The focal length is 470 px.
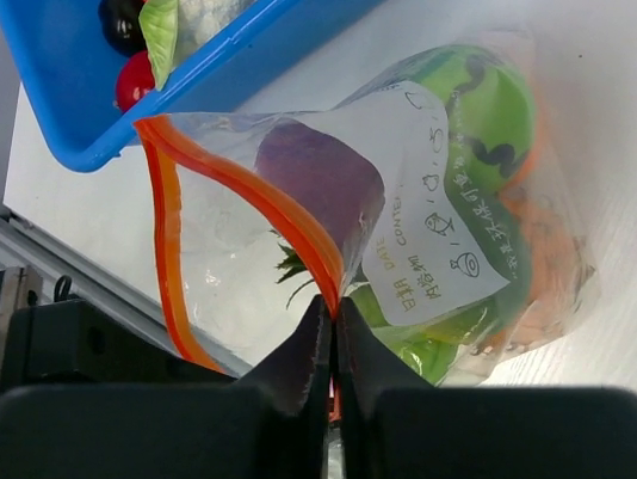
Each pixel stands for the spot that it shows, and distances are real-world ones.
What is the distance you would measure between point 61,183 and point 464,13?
49.6 cm

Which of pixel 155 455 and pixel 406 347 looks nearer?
pixel 155 455

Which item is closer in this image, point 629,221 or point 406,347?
point 406,347

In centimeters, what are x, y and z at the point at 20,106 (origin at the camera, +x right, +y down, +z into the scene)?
(-37.6, -16.8, 60.4)

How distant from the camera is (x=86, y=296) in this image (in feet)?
1.86

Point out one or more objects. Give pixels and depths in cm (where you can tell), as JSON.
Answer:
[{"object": "zipper", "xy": [252, 191]}, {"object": "white label", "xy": [441, 233], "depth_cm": 20.7}]

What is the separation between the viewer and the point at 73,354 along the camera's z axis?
11.7 centimetres

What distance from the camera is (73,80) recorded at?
413mm

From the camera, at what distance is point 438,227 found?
0.21 metres

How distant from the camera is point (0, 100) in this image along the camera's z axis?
2.067 feet

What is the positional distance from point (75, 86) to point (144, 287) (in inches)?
8.76

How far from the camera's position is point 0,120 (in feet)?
2.10

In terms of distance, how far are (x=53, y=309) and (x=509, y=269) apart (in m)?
0.18

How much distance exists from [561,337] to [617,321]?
3.9cm

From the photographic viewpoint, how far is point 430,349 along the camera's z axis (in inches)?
8.58

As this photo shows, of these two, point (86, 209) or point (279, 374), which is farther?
point (86, 209)

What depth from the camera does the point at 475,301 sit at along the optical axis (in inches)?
8.10

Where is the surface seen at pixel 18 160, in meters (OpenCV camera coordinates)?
(-0.389, -0.102, 0.618)
